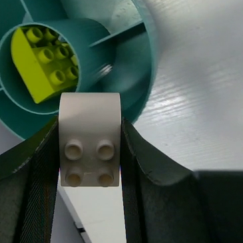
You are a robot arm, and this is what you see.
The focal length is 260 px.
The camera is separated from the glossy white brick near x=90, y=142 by 5.2 in.
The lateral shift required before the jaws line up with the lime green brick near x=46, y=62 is 1.2 in left.
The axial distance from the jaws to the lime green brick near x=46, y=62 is 1.5 in.
